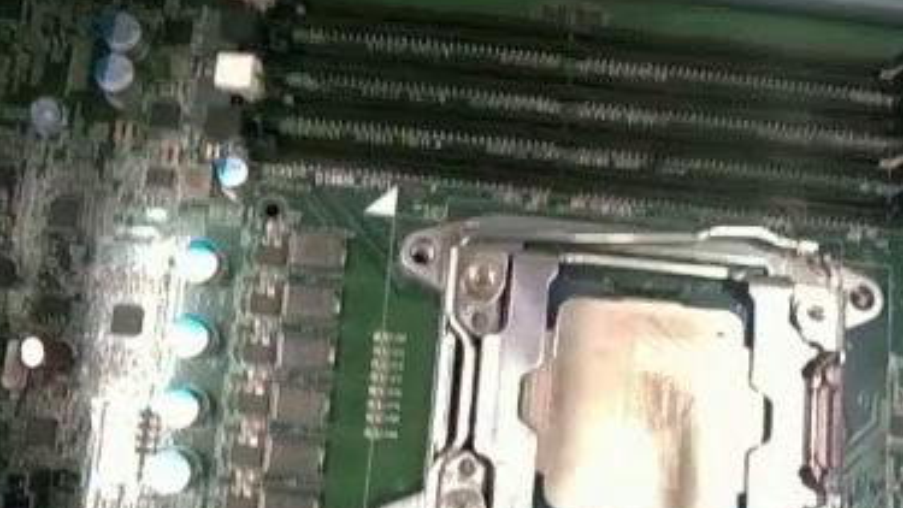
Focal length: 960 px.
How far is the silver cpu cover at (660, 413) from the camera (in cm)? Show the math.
True span ≈ 8.2 cm
Endpoints: (435, 403), (842, 422)
Apparent span = √((842 - 435)² + (422 - 403)²) = 407 px
Distance from the camera = focal length · true span / apparent span = 960 · 8.2 / 407 = 19.3 cm
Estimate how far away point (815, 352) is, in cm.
19.6
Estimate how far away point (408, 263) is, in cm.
19.8
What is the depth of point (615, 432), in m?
0.188
